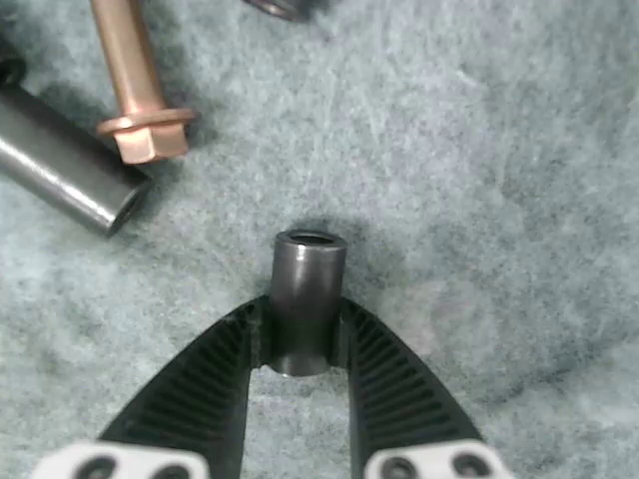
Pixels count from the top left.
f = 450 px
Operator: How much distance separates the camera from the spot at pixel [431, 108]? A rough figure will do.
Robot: 11 centimetres.
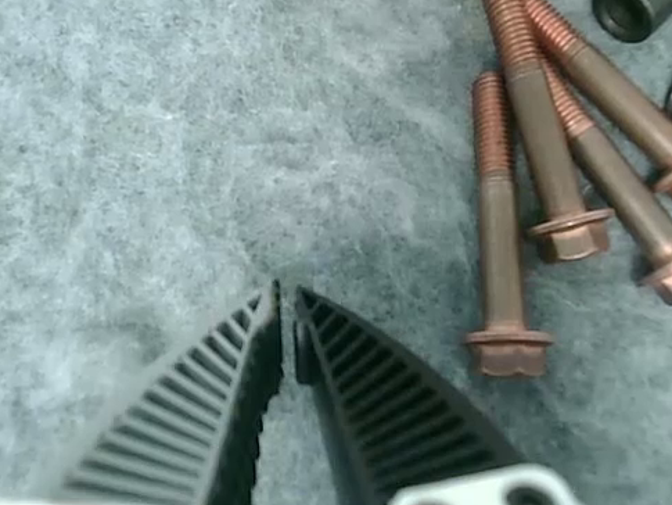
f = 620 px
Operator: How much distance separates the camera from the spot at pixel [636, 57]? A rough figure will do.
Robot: 16 centimetres.
